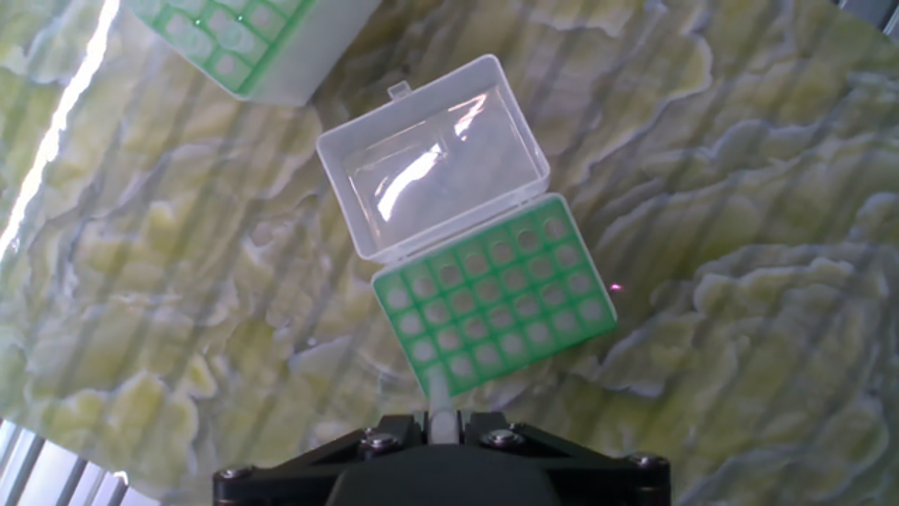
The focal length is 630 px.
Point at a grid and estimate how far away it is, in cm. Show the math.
Position in the image: (497, 301)
Edges: (402, 344), (590, 259)
Span in pixels = √((590 - 402)² + (344 - 259)²) = 206 px
Physical span ≈ 12.1 cm
Depth = focal length · physical span / span in pixels = 630 · 12.1 / 206 = 37.0 cm
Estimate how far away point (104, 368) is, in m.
0.53
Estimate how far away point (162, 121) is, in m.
0.50
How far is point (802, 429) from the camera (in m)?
0.51
